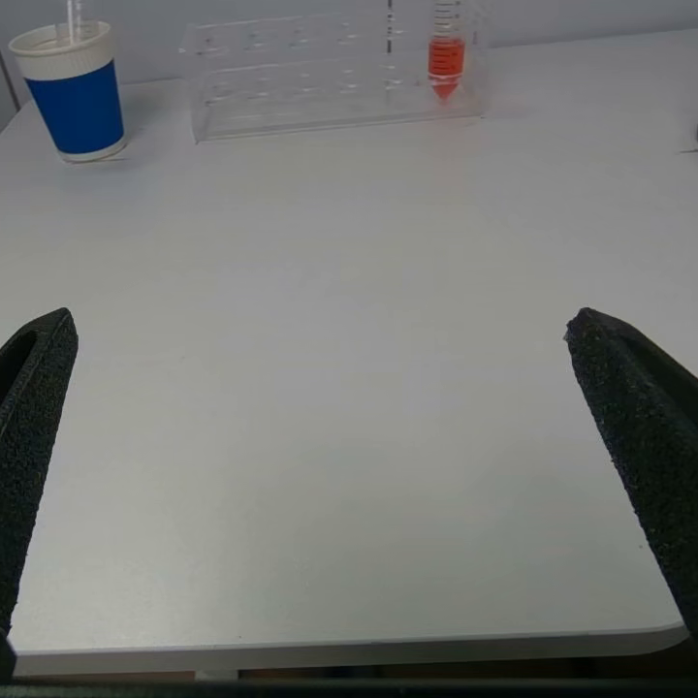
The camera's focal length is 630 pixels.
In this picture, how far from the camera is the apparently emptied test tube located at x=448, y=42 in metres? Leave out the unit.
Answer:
0.488
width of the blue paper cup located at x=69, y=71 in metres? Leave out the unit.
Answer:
0.065
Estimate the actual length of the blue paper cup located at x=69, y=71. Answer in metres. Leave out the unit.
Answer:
0.093
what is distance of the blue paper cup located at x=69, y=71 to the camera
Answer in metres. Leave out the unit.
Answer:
0.476
